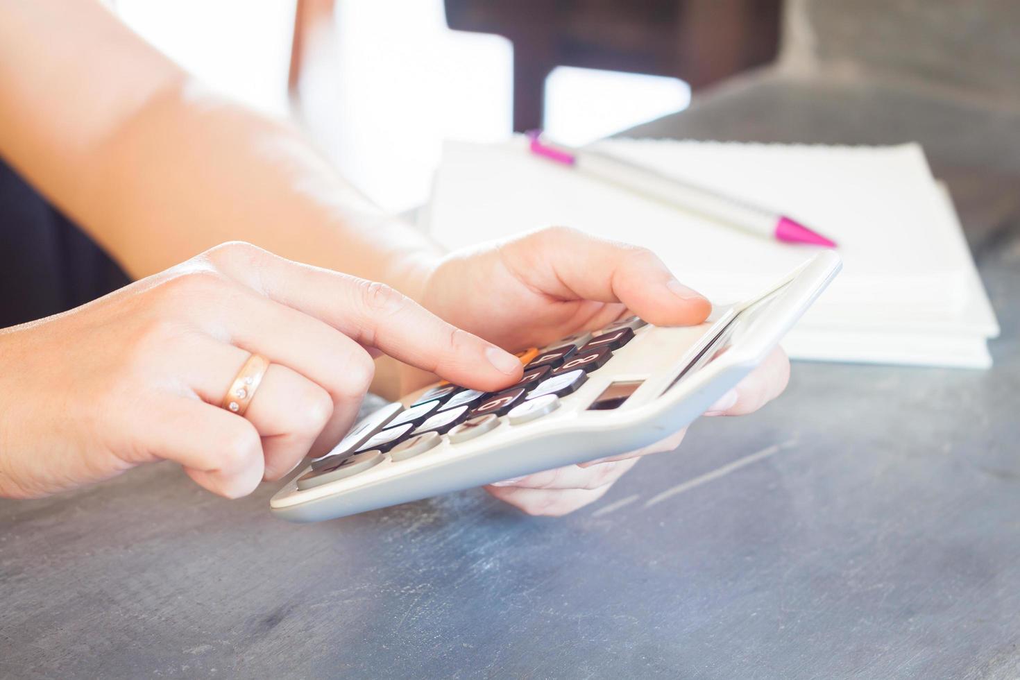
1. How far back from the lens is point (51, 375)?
0.419 m
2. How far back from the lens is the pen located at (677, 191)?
0.618 m
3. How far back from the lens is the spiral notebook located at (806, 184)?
0.651 m
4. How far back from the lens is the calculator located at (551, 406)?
0.394 m
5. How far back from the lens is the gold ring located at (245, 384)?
0.416 m
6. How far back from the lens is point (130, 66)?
0.627 m
